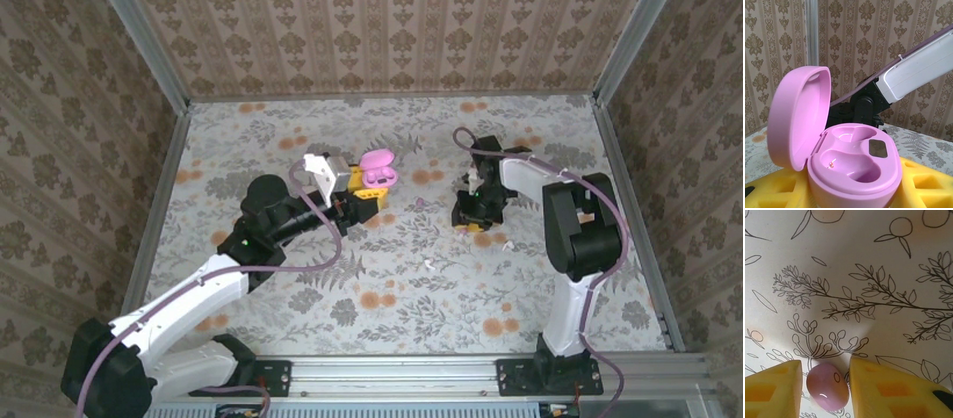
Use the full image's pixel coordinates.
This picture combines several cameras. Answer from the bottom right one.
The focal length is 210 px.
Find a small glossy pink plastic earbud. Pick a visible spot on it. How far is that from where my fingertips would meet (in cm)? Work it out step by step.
Where the fingertips would meet: at (825, 368), depth ≈ 9.3 cm
Small glossy pink plastic earbud: at (827, 388), depth ≈ 8.8 cm
Forward = object depth − fingertip depth = 8.8 − 9.3 = -0.5 cm
Right of the fingertips ≈ 0.1 cm
Down from the fingertips ≈ 0.6 cm
Straight-line distance = √(forward² + right² + down²) = √((-0.5)² + 0.1² + 0.6²) = 0.8 cm
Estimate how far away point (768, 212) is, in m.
0.070
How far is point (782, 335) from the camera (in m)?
0.096
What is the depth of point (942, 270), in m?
0.062
